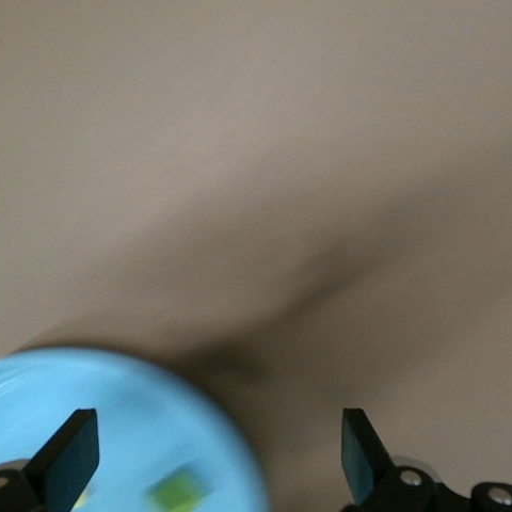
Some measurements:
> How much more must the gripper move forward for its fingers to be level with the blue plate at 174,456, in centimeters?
5.6 cm.
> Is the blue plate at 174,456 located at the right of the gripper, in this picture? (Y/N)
N.
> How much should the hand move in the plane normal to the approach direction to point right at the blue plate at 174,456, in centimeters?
3.0 cm left and 5.0 cm down.
